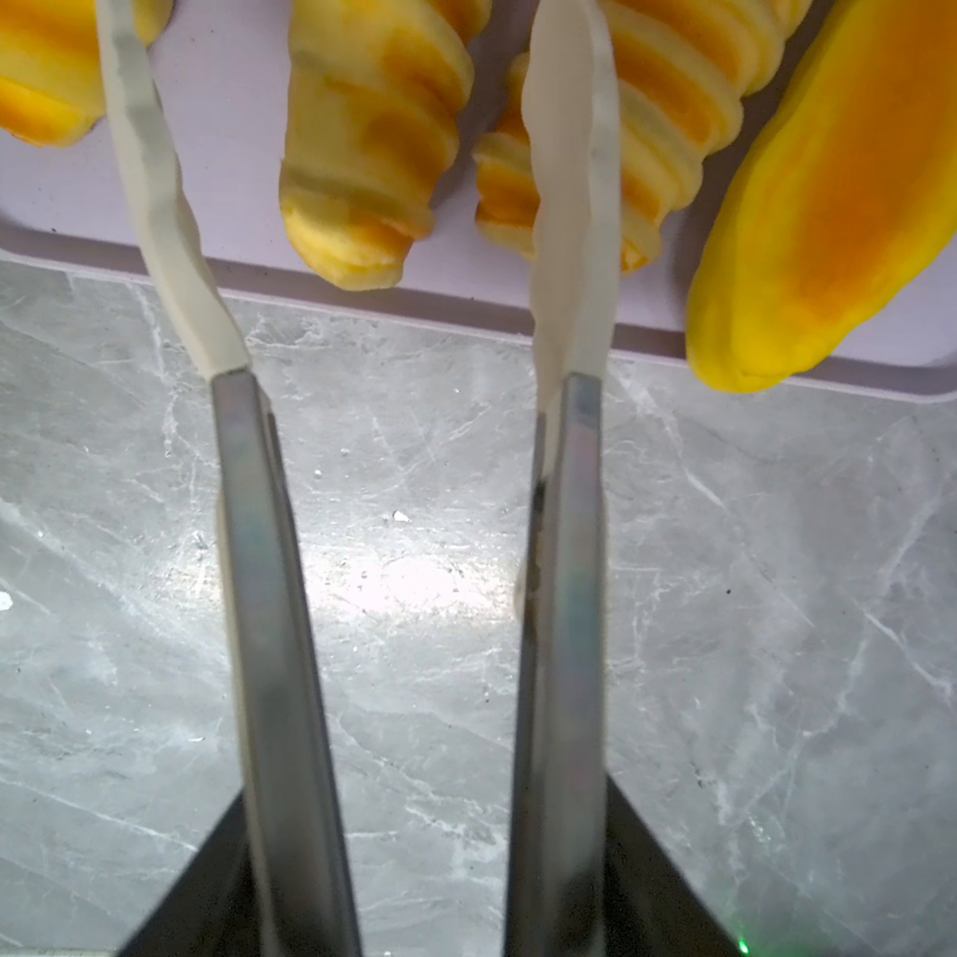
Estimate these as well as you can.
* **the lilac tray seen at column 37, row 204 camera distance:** 18.6 centimetres.
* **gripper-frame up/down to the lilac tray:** Up: 7.9 centimetres.
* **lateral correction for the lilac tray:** Left.
